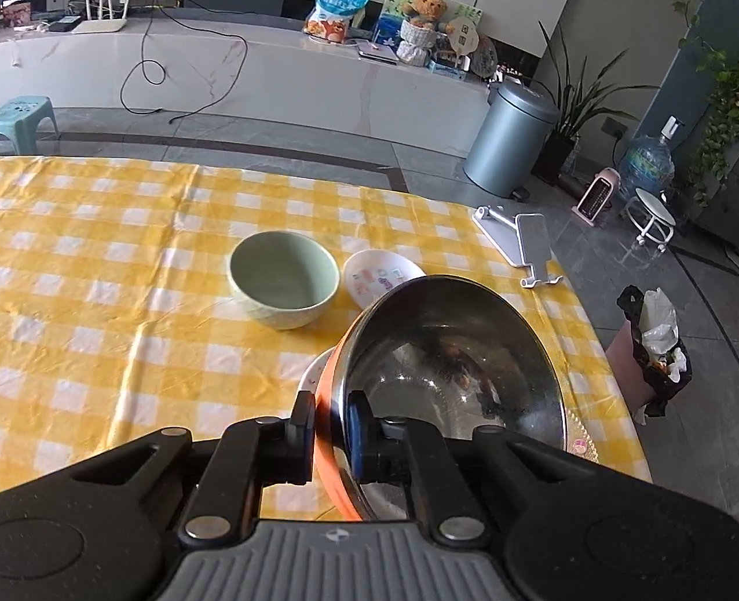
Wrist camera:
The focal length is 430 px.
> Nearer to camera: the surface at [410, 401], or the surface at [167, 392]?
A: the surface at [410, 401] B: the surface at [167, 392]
A
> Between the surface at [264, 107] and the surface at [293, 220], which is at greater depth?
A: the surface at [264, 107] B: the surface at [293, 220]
A
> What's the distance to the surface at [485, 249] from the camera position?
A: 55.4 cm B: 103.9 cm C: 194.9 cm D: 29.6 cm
A
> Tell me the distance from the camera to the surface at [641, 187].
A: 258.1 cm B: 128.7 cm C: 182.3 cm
C
